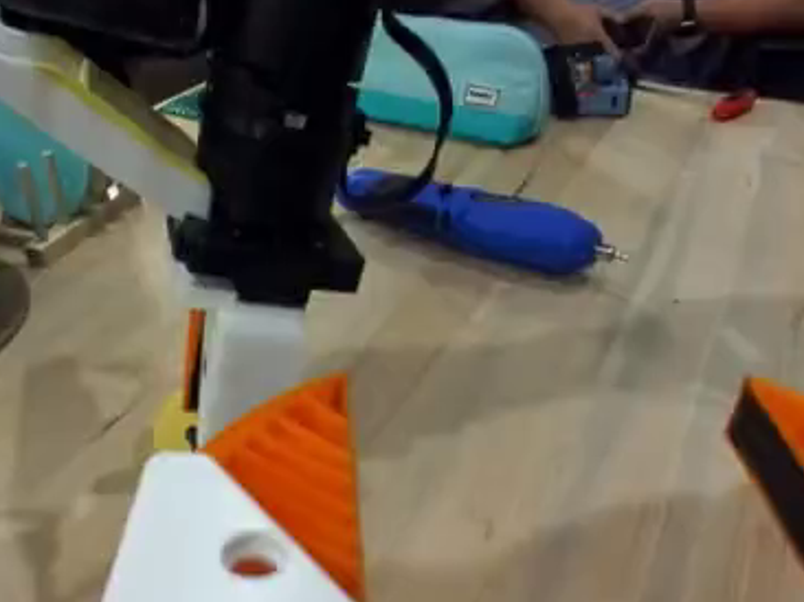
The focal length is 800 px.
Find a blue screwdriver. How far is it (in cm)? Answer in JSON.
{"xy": [519, 231], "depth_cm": 55.0}
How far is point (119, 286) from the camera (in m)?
0.561
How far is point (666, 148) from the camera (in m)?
0.755
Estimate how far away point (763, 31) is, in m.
1.342
